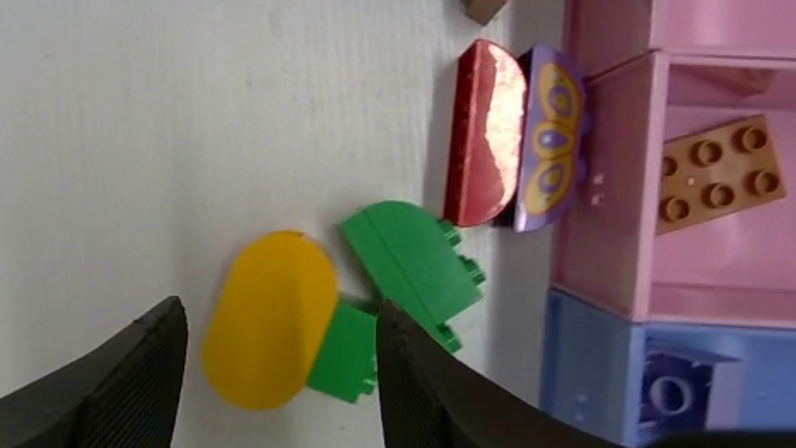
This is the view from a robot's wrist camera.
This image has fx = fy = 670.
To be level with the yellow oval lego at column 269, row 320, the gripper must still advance 4.3 centimeters.
